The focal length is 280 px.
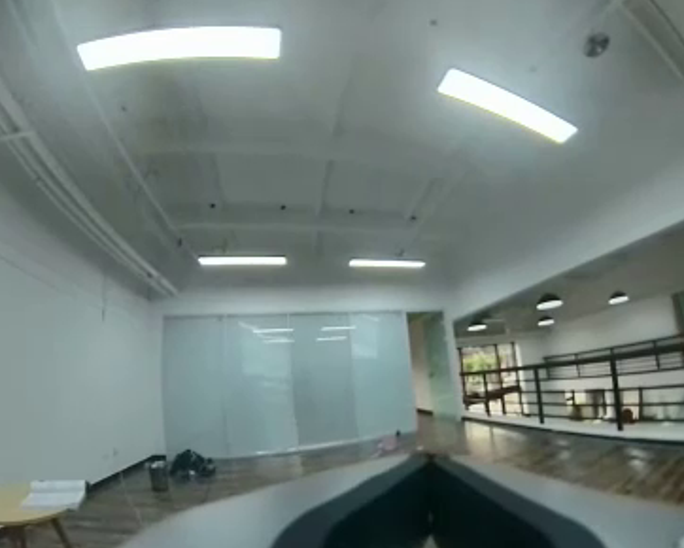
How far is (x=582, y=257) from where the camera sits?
2455 mm

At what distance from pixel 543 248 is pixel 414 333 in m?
3.33

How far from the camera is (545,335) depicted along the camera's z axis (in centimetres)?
466.0

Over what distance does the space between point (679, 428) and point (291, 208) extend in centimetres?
542.1

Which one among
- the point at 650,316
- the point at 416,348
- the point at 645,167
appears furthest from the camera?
the point at 416,348

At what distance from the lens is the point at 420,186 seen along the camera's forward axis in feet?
12.43

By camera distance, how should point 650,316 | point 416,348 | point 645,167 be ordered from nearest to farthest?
1. point 645,167
2. point 650,316
3. point 416,348

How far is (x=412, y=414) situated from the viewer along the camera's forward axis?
438.3 cm

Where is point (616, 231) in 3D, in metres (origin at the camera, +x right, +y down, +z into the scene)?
(2.672, -0.559, 2.050)

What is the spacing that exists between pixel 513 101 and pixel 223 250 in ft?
14.46

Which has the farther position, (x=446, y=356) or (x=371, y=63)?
(x=446, y=356)

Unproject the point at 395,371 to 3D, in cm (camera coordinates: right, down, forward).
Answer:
(87.1, 165.0, 461.8)

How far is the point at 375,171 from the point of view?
11.674 feet

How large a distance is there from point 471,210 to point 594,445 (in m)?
3.67

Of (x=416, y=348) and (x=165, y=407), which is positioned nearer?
(x=165, y=407)

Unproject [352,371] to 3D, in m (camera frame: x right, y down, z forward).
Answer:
(0.126, 1.571, 4.519)

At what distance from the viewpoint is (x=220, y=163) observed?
3.32 metres

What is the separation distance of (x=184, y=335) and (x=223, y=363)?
76.8 cm

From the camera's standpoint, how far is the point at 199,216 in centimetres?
399.7

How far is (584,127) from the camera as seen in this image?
238.4 cm

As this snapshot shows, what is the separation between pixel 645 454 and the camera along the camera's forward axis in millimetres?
1242

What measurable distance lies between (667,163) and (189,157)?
15.787ft

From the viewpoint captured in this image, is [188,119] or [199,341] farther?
[199,341]
